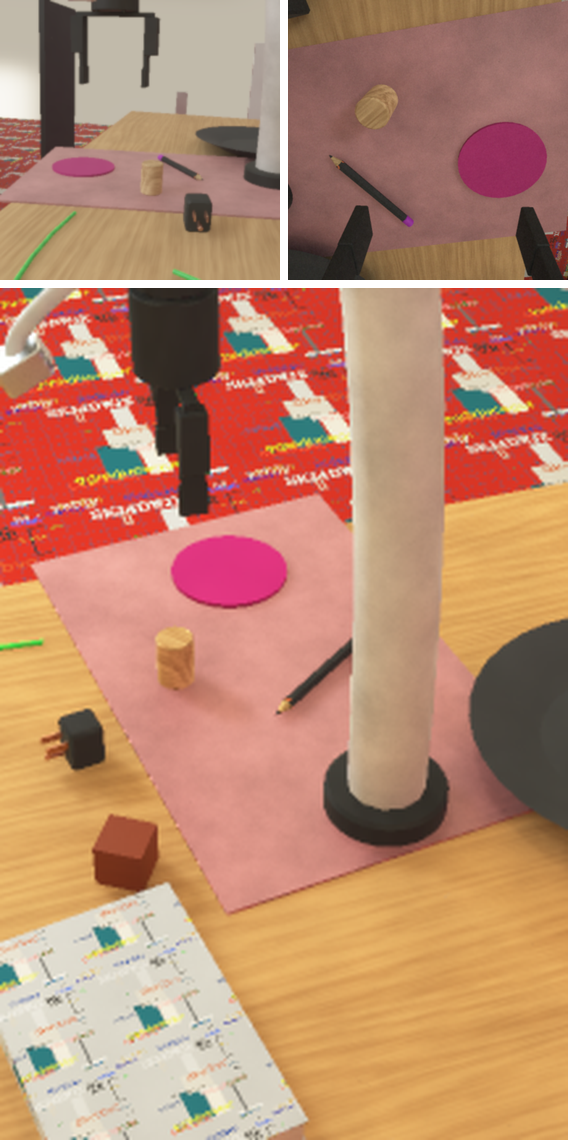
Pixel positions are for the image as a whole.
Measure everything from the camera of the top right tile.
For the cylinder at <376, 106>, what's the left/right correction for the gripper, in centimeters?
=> 5.8 centimeters left
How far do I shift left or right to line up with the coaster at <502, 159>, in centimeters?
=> 6.3 centimeters right
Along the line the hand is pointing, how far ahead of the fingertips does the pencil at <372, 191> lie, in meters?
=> 0.133 meters
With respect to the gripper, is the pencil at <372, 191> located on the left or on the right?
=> Left
